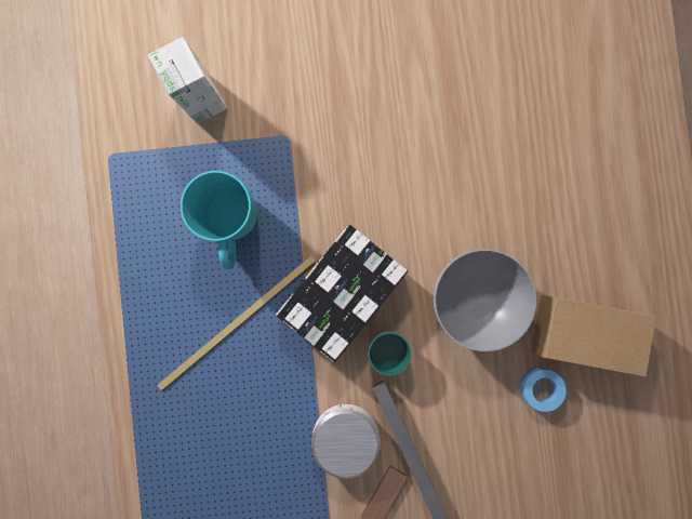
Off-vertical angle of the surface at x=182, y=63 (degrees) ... 90 degrees
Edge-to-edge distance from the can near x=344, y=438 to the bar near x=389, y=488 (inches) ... 1.0 inches
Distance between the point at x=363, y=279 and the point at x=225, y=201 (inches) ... 8.3 inches
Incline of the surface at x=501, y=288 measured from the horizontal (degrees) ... 39 degrees
